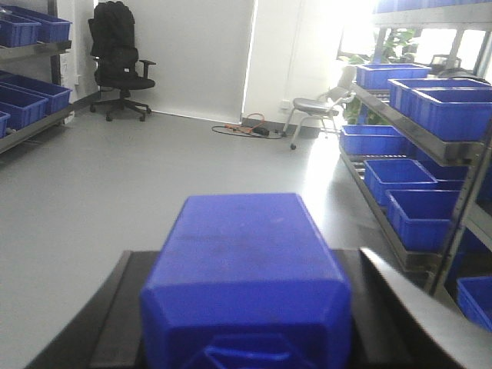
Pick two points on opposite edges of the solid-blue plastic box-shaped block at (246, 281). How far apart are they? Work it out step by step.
Physical size: about 3.7 cm
Endpoints: (146, 281), (347, 281)
Size in the image = 347 - 146 = 201 px
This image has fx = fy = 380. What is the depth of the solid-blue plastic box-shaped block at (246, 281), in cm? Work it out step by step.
Depth = focal length * physical size / size in the image = 380 * 3.7 / 201 = 7.0 cm
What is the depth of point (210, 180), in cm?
259.4
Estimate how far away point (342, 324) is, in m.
0.068
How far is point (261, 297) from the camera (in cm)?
6.8
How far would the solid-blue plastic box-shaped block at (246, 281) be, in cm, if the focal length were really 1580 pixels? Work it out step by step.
Depth = focal length * physical size / size in the image = 1580 * 3.7 / 201 = 29.1 cm
